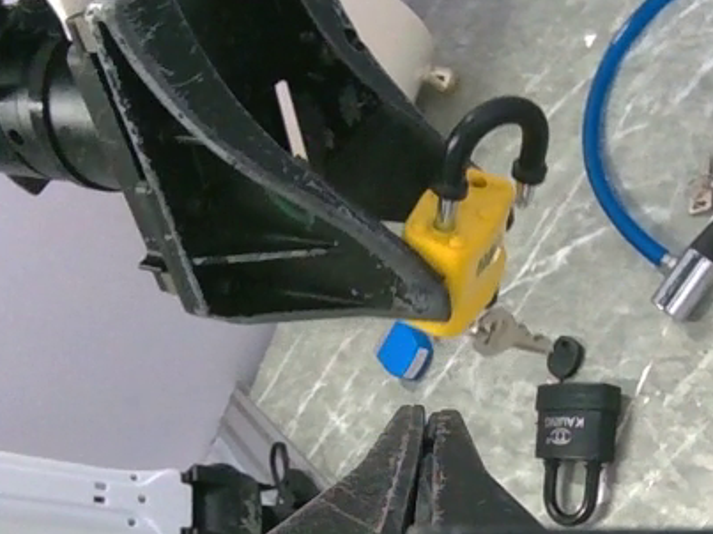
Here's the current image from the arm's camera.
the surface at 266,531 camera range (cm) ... 63.3
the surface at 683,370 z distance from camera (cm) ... 43.1
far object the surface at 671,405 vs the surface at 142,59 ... surface at 671,405
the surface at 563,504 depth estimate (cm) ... 46.5
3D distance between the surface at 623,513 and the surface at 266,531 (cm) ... 31.5
